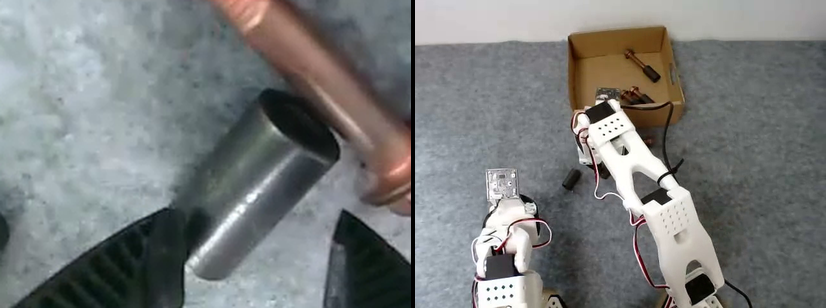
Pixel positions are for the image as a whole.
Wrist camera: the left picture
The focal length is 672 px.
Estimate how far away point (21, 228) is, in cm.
13.8
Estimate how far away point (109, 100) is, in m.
0.13
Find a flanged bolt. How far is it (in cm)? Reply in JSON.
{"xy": [260, 16], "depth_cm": 10.9}
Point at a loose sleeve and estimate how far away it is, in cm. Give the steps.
Pixel: (257, 181)
Endpoints: (187, 244), (313, 112)
Apparent span = √((313 - 187)² + (244 - 112)²) = 182 px
Real span ≈ 3.2 cm
Depth = focal length · real span / apparent span = 672 · 3.2 / 182 = 11.8 cm
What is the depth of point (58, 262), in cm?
14.1
